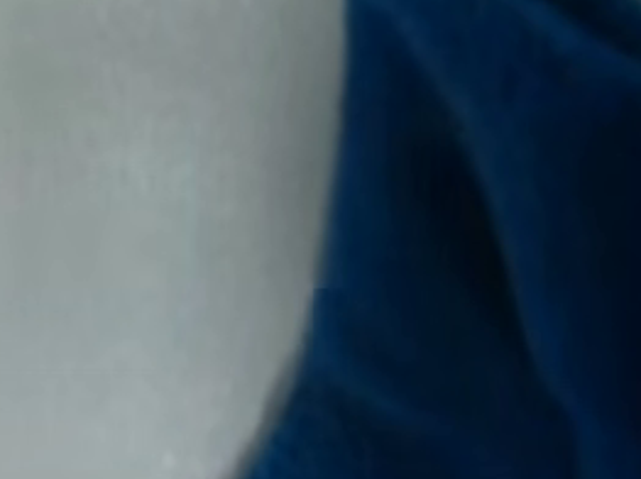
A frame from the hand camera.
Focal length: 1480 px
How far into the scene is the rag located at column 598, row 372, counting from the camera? 16.3 cm
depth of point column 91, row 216 16.6 cm
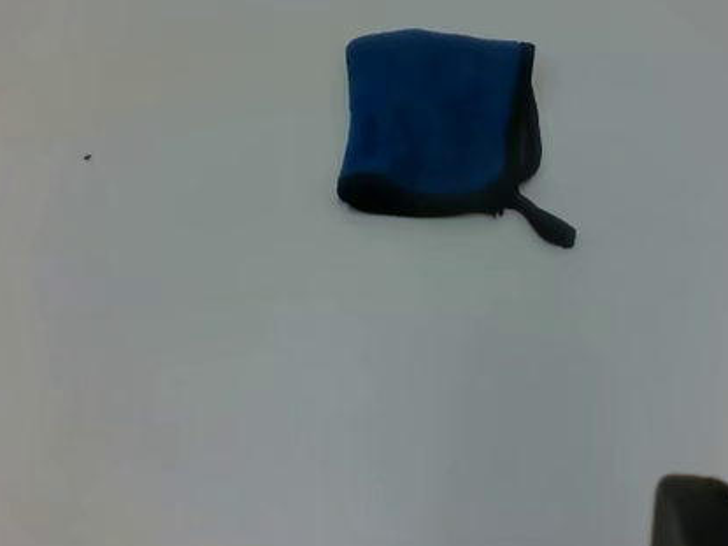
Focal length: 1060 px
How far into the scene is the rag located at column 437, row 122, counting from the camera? 58.3 cm
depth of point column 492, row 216 56.5 cm
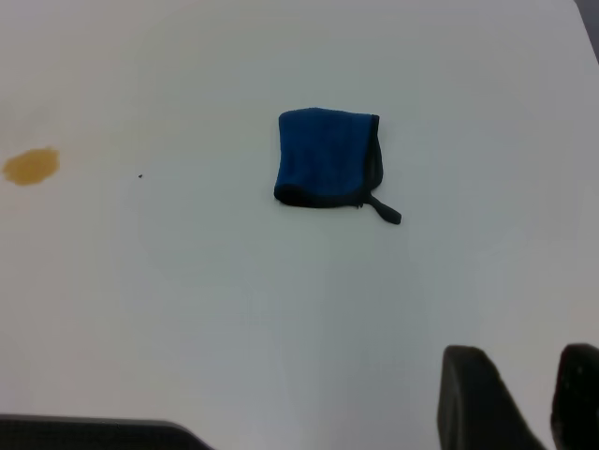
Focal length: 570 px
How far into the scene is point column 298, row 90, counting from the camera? 65.2 cm
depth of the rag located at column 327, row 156 58.5 cm
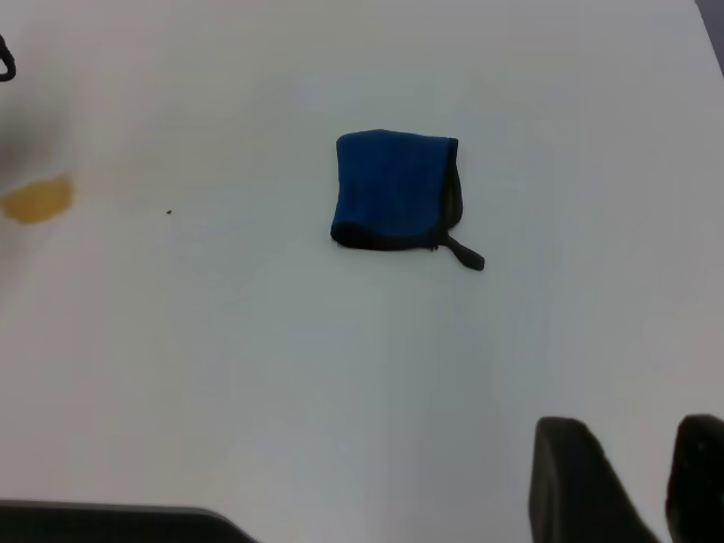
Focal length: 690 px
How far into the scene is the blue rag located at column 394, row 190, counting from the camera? 58.3 cm
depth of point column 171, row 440 48.3 cm
